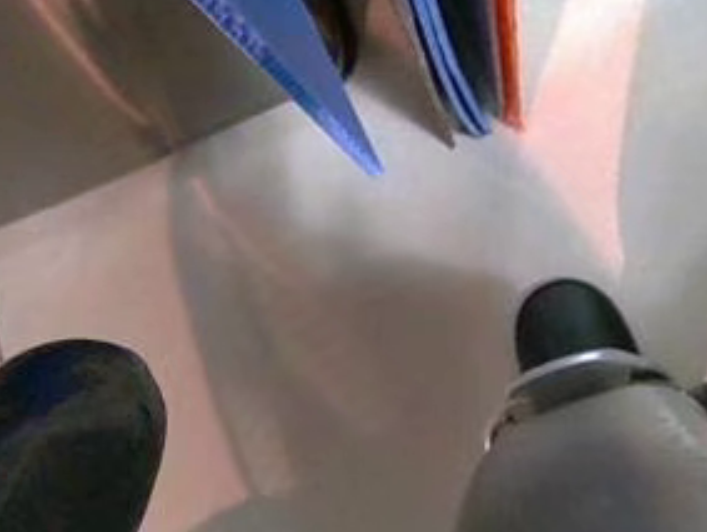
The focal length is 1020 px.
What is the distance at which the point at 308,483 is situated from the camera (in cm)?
63.0

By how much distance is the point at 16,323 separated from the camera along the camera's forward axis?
0.670 m

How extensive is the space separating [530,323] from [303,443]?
158 mm

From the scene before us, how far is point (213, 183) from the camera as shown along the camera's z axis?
0.638 metres

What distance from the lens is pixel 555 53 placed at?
0.598 m

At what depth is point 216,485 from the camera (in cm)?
64.1

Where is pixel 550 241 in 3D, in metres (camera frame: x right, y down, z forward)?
(0.117, -0.014, 0.598)

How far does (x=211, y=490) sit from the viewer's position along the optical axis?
0.642m

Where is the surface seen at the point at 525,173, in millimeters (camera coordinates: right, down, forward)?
(103, -55, 601)

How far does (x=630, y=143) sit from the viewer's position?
0.590 metres

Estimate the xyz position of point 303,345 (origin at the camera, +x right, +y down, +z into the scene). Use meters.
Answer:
(-0.031, 0.050, 0.629)

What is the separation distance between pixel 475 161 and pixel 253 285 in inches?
6.20

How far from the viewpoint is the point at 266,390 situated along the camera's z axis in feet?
2.087

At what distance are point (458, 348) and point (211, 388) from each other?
0.158 meters

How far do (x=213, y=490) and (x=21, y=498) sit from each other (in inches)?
23.02

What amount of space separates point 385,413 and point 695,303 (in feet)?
0.637

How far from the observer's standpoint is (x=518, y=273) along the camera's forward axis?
1.975 feet

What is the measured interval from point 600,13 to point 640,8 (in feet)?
0.076
